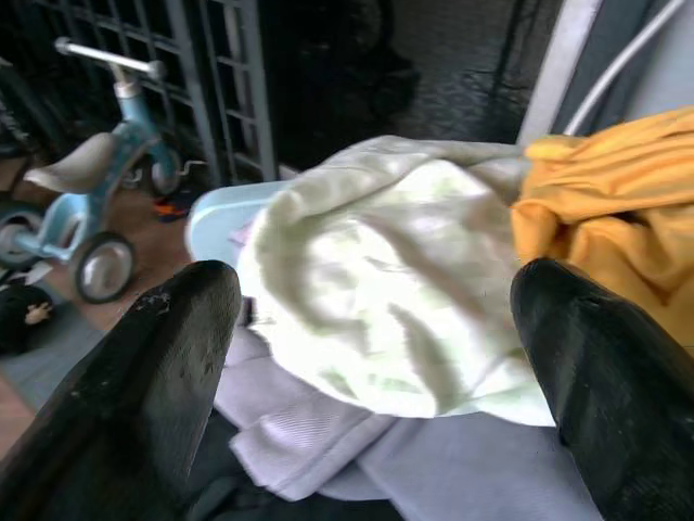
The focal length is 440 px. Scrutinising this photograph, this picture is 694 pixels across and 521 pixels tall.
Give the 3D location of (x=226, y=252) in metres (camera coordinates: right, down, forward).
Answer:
(-0.101, -0.005, 0.350)

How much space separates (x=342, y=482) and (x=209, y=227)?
0.229m

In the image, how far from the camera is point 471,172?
0.245 metres

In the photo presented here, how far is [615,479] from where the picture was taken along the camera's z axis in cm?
6.6

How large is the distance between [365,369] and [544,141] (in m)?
0.144

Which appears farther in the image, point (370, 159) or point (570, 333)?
point (370, 159)

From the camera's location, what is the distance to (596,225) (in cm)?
17.0

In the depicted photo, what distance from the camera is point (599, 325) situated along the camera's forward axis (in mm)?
70

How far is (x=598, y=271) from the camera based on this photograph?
0.160m

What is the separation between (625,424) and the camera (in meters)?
0.063

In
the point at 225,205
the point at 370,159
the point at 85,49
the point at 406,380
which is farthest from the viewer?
the point at 85,49

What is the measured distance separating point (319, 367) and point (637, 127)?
0.573 ft

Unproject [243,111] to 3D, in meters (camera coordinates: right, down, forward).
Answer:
(-0.265, -0.354, 1.056)

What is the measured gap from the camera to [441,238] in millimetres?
207

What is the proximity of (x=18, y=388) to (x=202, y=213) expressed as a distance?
2.755 feet

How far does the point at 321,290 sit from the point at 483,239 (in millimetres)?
77

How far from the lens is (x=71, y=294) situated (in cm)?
103.1

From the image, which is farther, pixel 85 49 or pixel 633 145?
pixel 85 49

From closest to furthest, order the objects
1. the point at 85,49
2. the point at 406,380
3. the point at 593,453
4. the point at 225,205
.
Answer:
the point at 593,453, the point at 406,380, the point at 225,205, the point at 85,49

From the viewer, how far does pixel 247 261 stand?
20.9cm

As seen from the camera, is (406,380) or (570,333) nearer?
(570,333)

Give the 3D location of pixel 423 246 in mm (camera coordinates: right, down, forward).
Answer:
(33, -6, 206)

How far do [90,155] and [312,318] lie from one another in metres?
1.016
